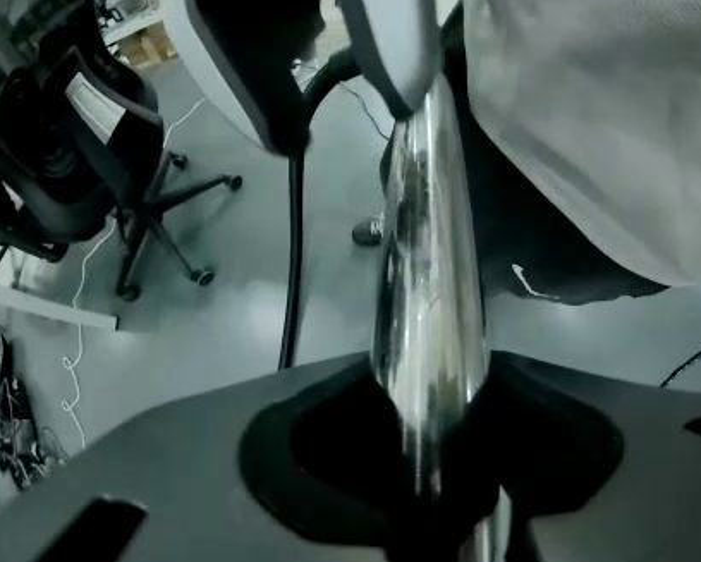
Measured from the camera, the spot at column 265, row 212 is 980 mm away.
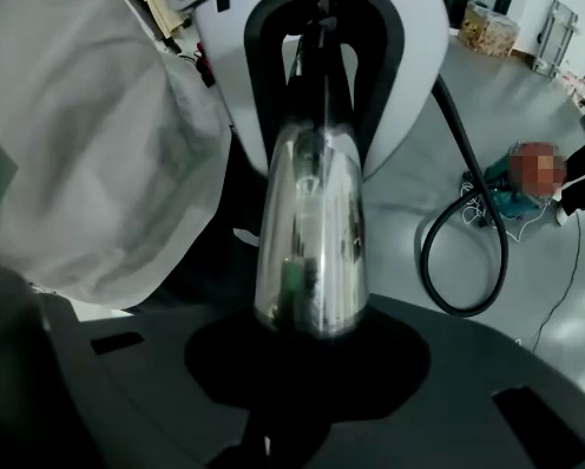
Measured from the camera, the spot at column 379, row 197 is 867 mm away.
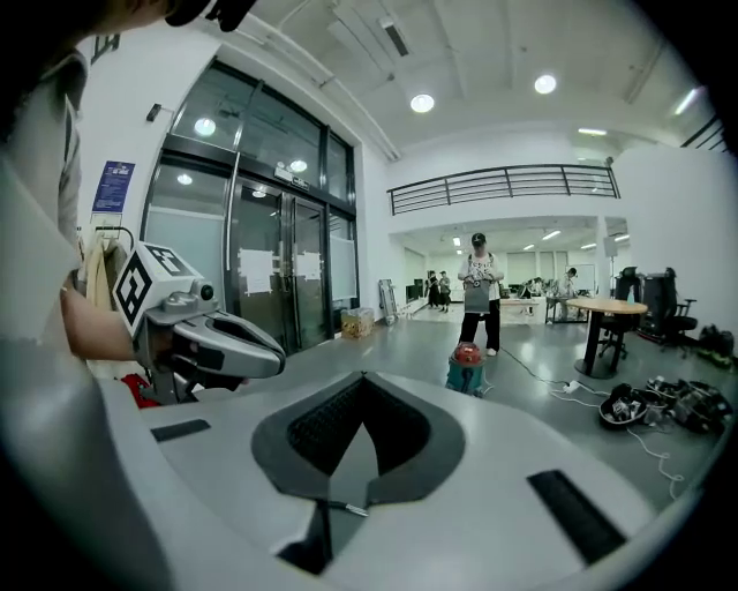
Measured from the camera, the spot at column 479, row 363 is 1245 mm away.
